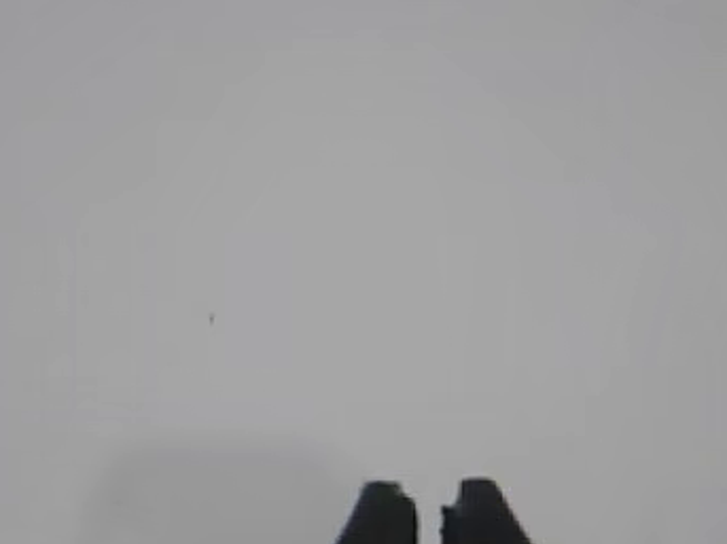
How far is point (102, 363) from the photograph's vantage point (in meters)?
0.485

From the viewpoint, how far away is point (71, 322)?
0.507 metres

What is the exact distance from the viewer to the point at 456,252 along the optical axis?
516 mm

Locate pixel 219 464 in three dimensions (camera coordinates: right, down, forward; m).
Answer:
(-0.059, 0.080, 0.434)

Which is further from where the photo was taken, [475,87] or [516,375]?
[475,87]

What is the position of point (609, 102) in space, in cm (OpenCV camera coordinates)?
(14.2, -9.8, 59.4)

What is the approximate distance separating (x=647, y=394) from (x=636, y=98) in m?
0.223

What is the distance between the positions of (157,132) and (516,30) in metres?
0.232

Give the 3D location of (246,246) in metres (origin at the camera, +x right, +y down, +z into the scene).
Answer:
(-0.059, -0.013, 0.535)

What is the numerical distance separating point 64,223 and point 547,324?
0.864ft

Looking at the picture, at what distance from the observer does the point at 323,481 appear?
0.422 m

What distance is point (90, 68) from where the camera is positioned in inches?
26.61

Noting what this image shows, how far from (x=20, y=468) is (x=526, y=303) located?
0.233 m

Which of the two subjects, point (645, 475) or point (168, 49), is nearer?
point (645, 475)

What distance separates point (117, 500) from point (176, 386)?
0.062 metres

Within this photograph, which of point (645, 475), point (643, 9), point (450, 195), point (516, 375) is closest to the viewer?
point (645, 475)

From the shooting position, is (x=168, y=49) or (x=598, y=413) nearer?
(x=598, y=413)

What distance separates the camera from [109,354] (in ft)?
1.604

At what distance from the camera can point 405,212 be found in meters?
0.542

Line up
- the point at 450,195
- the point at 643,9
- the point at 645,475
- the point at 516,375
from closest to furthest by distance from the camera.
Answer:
1. the point at 645,475
2. the point at 516,375
3. the point at 450,195
4. the point at 643,9

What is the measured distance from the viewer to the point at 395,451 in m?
0.429

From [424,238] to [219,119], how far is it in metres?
0.166

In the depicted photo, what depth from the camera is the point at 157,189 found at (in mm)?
578
